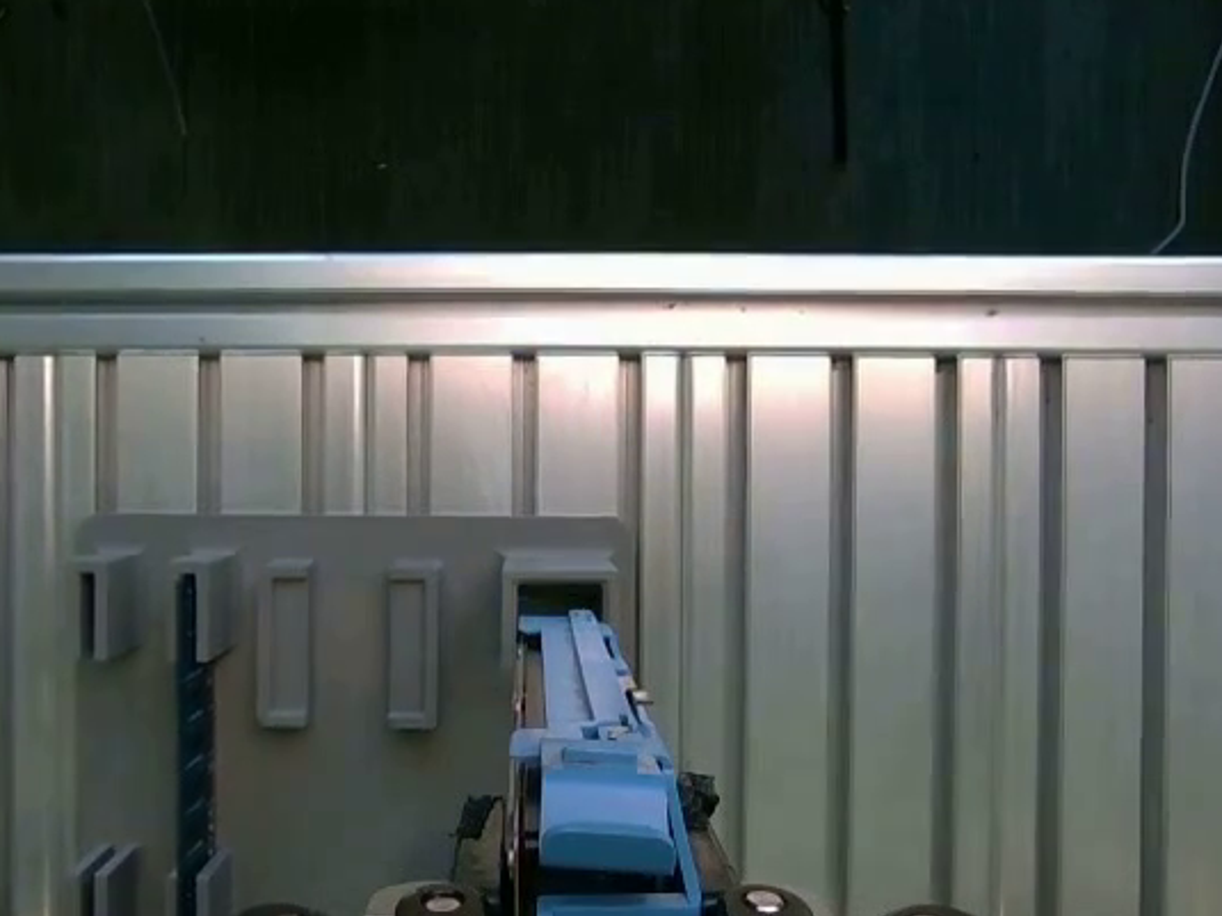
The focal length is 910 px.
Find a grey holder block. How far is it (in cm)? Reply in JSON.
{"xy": [414, 581], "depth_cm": 32.4}
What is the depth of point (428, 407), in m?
0.34
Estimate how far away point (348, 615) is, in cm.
32.9
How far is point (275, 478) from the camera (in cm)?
33.8
